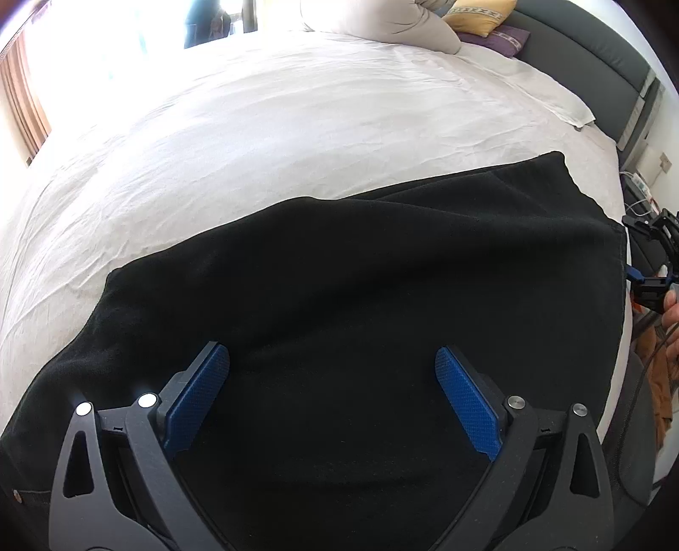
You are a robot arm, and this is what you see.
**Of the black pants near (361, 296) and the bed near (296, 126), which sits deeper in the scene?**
the bed

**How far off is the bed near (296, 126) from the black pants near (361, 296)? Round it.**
19 centimetres

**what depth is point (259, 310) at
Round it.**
12 centimetres

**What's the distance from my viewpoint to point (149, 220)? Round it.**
16 centimetres

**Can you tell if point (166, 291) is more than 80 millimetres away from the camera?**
yes

